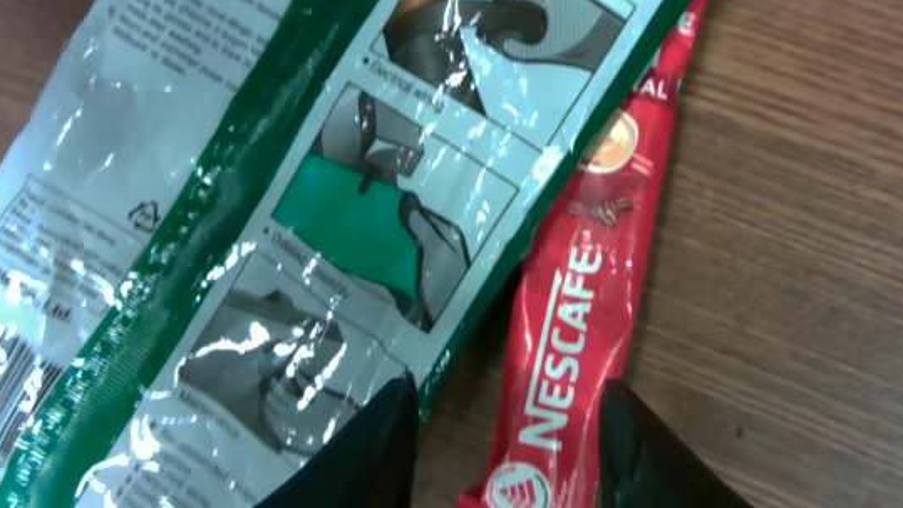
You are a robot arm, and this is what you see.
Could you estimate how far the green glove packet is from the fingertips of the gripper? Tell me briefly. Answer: approx 7.6 cm
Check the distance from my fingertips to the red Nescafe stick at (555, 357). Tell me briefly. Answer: Looks like 3.2 cm.
